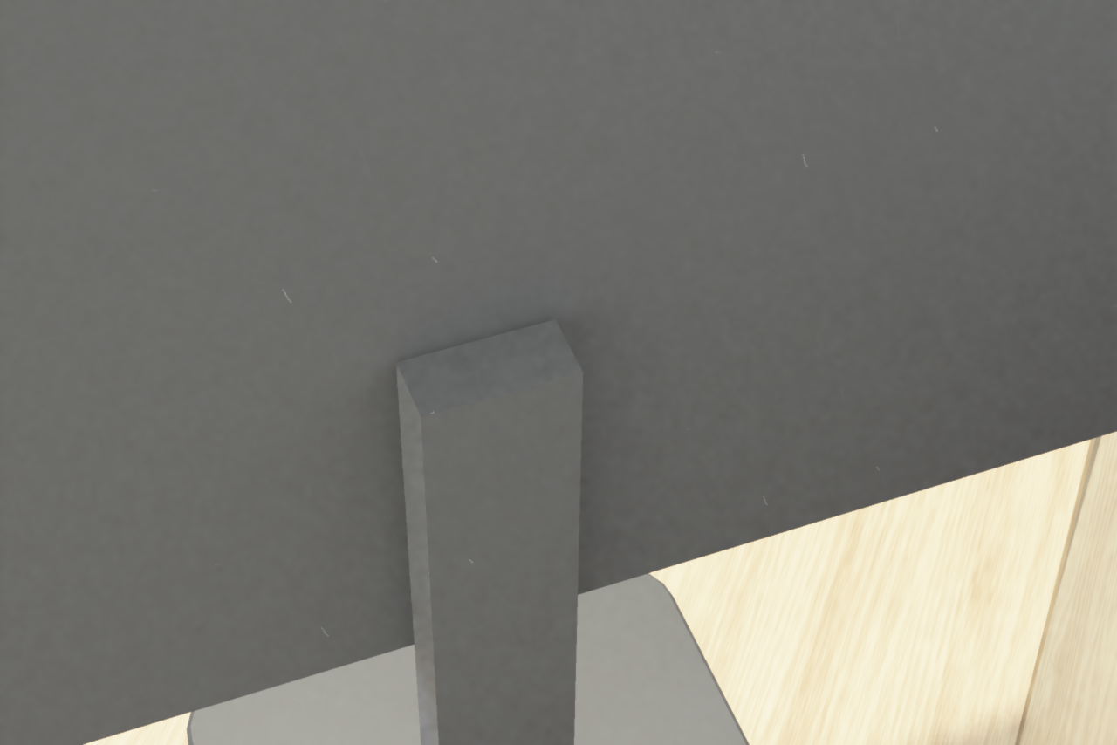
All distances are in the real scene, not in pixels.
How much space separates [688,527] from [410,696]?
17.4 cm

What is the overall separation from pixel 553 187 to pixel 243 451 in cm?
13.5

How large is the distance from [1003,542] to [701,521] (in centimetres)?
23.3

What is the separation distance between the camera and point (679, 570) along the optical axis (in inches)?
41.13

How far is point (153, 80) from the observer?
0.634 metres

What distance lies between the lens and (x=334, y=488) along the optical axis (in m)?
0.786

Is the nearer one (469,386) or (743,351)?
(469,386)

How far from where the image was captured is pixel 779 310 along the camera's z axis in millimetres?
805

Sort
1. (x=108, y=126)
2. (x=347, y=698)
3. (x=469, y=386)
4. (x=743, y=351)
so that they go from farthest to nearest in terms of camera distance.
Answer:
(x=347, y=698)
(x=743, y=351)
(x=469, y=386)
(x=108, y=126)

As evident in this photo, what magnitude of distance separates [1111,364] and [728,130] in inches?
9.77

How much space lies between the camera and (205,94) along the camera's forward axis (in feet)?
2.112

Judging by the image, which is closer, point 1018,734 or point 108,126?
point 108,126

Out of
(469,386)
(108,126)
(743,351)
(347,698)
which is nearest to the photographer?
(108,126)

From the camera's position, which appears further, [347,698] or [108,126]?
[347,698]

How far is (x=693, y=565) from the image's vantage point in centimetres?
104.7

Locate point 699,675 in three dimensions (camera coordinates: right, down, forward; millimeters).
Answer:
(60, 130, 994)

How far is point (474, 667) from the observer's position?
0.844m

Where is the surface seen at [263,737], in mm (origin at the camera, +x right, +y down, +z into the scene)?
(-124, 153, 971)

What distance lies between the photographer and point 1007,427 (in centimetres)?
90.9

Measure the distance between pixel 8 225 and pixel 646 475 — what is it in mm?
280

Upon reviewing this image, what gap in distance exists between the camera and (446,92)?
26.61 inches

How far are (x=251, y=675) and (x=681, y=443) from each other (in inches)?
6.99

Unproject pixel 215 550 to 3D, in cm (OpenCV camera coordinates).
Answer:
(-11.6, 6.0, 78.6)
